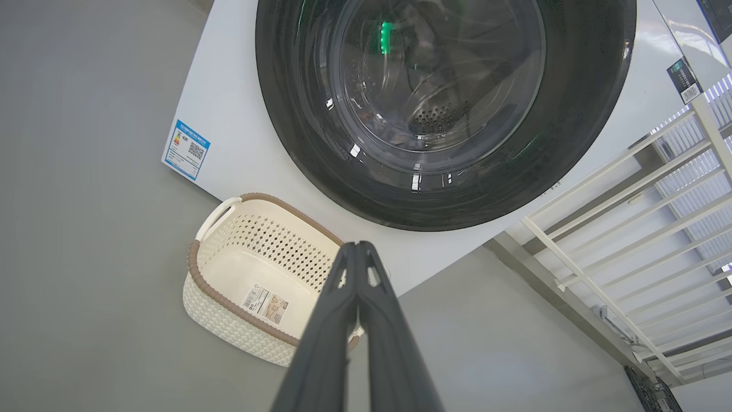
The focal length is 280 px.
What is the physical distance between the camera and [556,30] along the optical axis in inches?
12.25

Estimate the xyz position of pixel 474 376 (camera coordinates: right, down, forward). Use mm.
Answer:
(299, 481, 747)

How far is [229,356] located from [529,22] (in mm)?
612

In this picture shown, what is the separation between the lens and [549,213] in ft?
4.492

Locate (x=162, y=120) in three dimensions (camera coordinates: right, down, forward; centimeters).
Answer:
(-44.2, -17.7, 59.3)

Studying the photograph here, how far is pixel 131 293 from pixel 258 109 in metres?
0.323

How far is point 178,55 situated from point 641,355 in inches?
105.74

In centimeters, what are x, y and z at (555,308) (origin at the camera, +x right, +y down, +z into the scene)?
(101.5, 57.6, 145.3)

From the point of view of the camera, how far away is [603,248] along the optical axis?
1.336 m

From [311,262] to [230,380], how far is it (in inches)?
8.98

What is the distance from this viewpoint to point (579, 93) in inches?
13.02

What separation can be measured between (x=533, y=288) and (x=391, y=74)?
1.477 meters

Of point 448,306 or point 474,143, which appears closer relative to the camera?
point 474,143

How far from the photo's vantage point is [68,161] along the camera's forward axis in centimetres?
42.8

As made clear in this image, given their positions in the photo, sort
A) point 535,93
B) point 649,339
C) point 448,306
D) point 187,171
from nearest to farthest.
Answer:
point 535,93, point 187,171, point 448,306, point 649,339

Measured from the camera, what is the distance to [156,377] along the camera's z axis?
0.344 m

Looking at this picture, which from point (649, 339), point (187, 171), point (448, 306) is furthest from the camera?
point (649, 339)

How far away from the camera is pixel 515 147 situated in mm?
389

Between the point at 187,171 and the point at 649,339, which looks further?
the point at 649,339

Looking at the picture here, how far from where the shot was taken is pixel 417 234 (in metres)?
0.528

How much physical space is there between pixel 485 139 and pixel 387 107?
157 millimetres

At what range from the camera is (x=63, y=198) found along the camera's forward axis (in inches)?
15.49

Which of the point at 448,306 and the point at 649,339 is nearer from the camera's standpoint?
the point at 448,306
